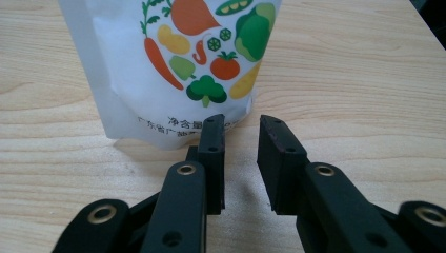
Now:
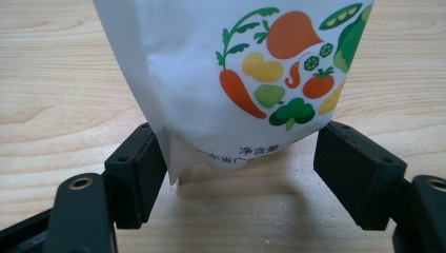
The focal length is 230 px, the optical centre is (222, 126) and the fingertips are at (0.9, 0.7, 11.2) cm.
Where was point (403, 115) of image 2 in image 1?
[352, 123]
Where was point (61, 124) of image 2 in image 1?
[37, 99]
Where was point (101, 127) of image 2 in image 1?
[73, 105]
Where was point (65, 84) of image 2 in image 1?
[48, 64]
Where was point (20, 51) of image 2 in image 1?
[12, 30]
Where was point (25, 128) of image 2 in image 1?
[3, 99]
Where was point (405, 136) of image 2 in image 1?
[350, 142]
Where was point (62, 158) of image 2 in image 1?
[31, 129]
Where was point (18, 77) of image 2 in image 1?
[5, 53]
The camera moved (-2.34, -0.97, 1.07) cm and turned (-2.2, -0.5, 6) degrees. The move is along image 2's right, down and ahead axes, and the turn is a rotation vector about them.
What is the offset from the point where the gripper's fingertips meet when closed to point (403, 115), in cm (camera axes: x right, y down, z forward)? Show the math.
Match in image 1: (352, 123)
Lens distortion: small
Without the rotation = (352, 123) rotated by (2.2, 0.5, -6) degrees = (353, 100)
Parallax in x = 353 - 403 = -50 px
Pixels from centre = 353 - 222 = 131 px
Depth = (focal length * move right - pixels from centre * move ahead) / parallax = (230 * (-2.34) - 131 * 1.07) / (-50) = (-538.2 - 140.17) / (-50) = -678.37 / (-50) = 13.6 cm
Right of the camera = (x - centre x) * depth / focal length = (403 - 222) * 13.6 / 230 = 10.7 cm
Down from the camera = (y - centre y) * depth / focal length = (115 - 126) * 13.6 / 230 = -0.7 cm
From the fingertips = (right, down, depth) - fingertips = (10.7, -0.7, 13.6) - (0.9, 0.7, 11.2) = (9.8, -1.4, 2.4) cm
If I closed now, would that point be between the fingertips? no
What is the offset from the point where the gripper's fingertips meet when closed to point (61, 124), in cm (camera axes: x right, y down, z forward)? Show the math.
Match in image 1: (37, 99)
Lens distortion: small
Without the rotation = (37, 99) rotated by (2.2, 0.5, -6) degrees = (37, 110)
Parallax in x = 37 - 61 = -24 px
Pixels from centre = 37 - 222 = -185 px
Depth = (focal length * move right - pixels from centre * move ahead) / parallax = (230 * (-2.34) - (-185) * 1.07) / (-24) = (-538.2 - (-197.95)) / (-24) = -340.25 / (-24) = 14.2 cm
Right of the camera ≈ -10.1 cm
Down from the camera ≈ -0.1 cm
From the fingertips = (right, down, depth) - fingertips = (-10.1, -0.1, 14.2) - (0.9, 0.7, 11.2) = (-11.0, -0.8, 3.0) cm
If I closed now, would that point be between the fingertips? no
